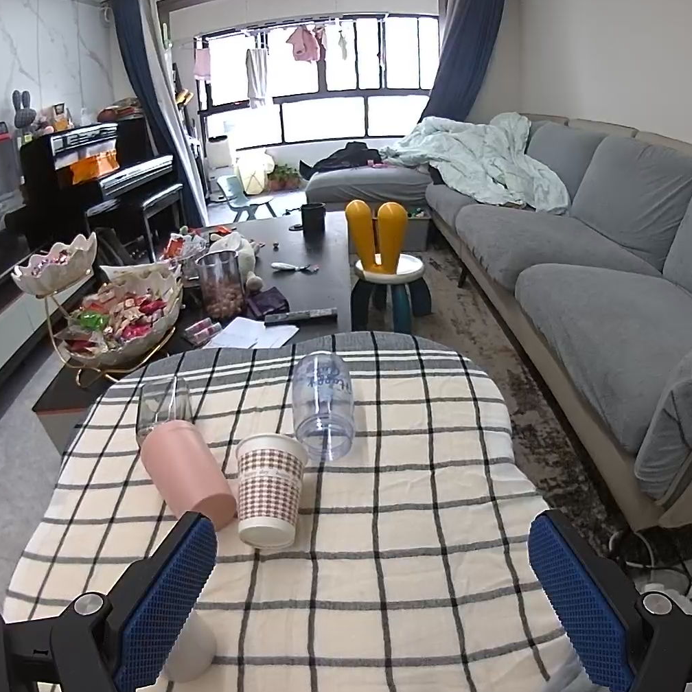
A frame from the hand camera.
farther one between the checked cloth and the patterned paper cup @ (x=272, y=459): patterned paper cup
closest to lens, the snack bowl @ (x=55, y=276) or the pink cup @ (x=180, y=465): pink cup
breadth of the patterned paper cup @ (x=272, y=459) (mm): 57
